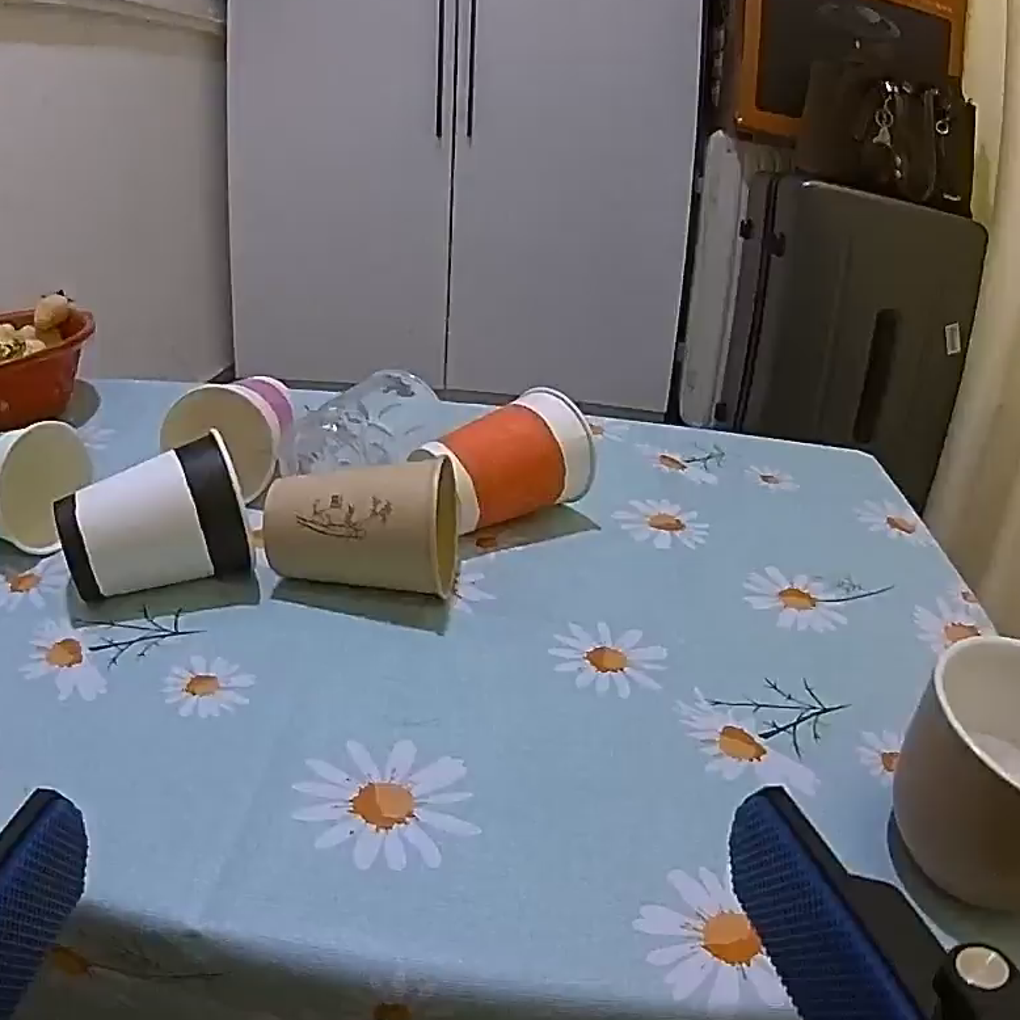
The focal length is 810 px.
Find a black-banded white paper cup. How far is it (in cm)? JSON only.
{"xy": [160, 521], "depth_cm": 37.6}
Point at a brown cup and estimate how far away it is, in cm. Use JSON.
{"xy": [379, 527], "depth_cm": 37.3}
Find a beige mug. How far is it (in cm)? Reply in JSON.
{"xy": [1019, 810], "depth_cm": 19.2}
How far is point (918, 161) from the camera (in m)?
0.939
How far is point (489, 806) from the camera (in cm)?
28.8
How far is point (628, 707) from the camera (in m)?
0.336
